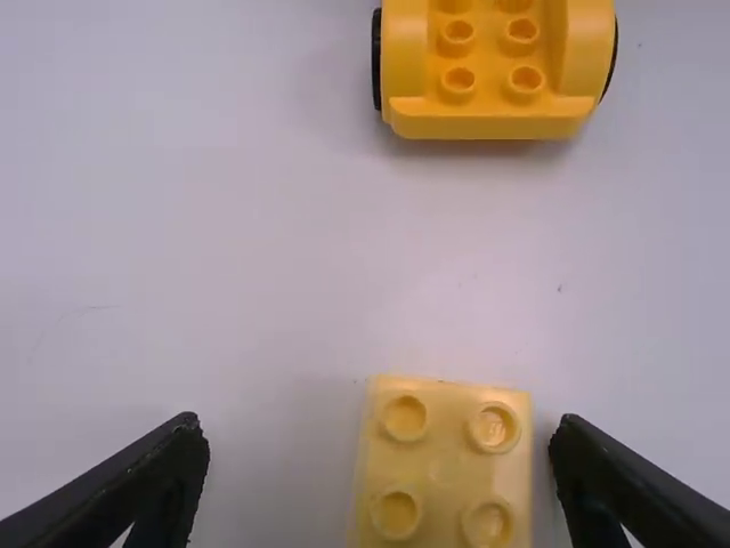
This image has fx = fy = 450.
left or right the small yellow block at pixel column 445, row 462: Right.
